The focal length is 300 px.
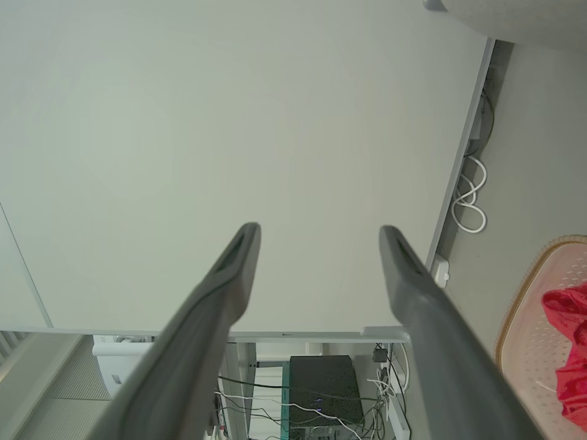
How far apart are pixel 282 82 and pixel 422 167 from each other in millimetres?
400

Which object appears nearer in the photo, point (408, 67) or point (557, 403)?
point (557, 403)

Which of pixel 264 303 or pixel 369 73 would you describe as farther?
pixel 264 303

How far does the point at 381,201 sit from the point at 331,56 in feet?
1.224

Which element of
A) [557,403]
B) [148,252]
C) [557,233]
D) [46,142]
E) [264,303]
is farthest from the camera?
[264,303]

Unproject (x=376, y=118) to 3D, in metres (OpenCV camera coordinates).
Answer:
(0.195, -0.239, 0.682)

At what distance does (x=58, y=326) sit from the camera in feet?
3.247

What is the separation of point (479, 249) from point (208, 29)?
0.814 metres

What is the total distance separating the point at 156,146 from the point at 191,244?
27.2 centimetres

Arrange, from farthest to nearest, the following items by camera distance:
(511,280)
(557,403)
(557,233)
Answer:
(511,280)
(557,233)
(557,403)

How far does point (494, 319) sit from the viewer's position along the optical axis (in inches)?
26.19

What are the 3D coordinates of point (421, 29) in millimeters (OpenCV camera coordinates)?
(269, -405, 595)

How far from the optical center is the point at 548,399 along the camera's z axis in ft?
1.325

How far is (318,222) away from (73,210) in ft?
2.052

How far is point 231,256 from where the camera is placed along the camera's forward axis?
0.296 feet

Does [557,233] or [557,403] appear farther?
[557,233]

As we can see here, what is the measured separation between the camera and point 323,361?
7.183 feet

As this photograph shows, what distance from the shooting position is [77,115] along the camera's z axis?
0.686 m

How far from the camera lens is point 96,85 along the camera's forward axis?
2.157ft

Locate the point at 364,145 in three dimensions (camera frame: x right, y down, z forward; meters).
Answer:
(0.171, -0.181, 0.714)

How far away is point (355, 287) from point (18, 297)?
1.015 m

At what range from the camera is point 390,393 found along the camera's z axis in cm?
131.8

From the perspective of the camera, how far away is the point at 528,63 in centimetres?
57.2
